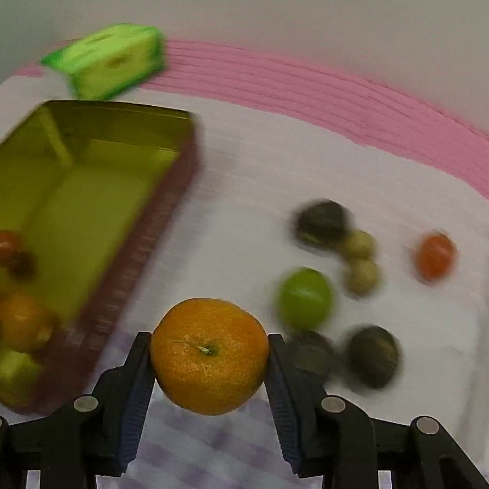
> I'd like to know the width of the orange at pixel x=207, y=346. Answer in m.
0.039 meters.
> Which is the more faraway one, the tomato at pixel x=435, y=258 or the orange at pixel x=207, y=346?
The tomato.
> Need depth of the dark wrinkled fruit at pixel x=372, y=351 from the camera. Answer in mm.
159 millimeters.
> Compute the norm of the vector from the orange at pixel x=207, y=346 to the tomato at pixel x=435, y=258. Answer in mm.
184 millimeters.
